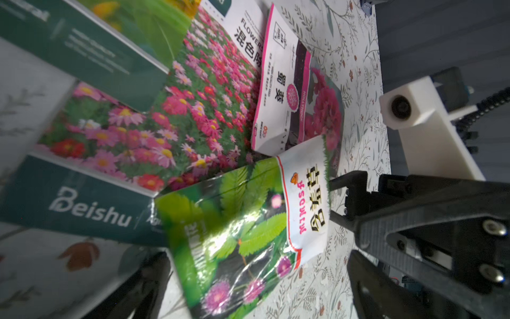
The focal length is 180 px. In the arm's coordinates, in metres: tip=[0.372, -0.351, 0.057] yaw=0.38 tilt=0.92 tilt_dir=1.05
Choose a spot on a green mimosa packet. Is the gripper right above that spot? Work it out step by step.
Green mimosa packet: at (243, 234)
Where the gripper would land: (229, 248)
Error right in the picture: about 0.009 m
Error up in the picture: about 0.006 m
Picture right, in the arm's axes = (cos(yaw), sin(yaw)) = (cos(0.38), sin(0.38)) = (0.929, 0.371)
Picture up, in the arm's axes = (-sin(yaw), cos(yaw)) = (-0.371, 0.929)
Move = error right * picture right + error up * picture up = 0.009 * (0.929, 0.371) + 0.006 * (-0.371, 0.929) = (0.006, 0.009) m
Target = tip + move = (0.372, -0.351) + (0.006, 0.009) = (0.378, -0.342) m
Length of the move = sqrt(0.006^2 + 0.009^2) = 0.011 m
Lined up (within 0.02 m)? 0.011 < 0.02, so yes
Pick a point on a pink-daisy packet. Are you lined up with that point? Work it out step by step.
Pink-daisy packet: at (170, 116)
Where the gripper would land: (229, 248)
Error right in the picture: about -0.033 m
Error up in the picture: about 0.072 m
Picture right, in the arm's axes = (cos(yaw), sin(yaw)) = (cos(0.38), sin(0.38)) = (0.929, 0.371)
Picture up, in the arm's axes = (-sin(yaw), cos(yaw)) = (-0.371, 0.929)
Move = error right * picture right + error up * picture up = -0.033 * (0.929, 0.371) + 0.072 * (-0.371, 0.929) = (-0.057, 0.055) m
Target = tip + move = (0.372, -0.351) + (-0.057, 0.055) = (0.315, -0.296) m
Length of the move = sqrt((-0.057)^2 + 0.055^2) = 0.079 m
Lined up (within 0.02 m)? 0.079 >= 0.02, so no
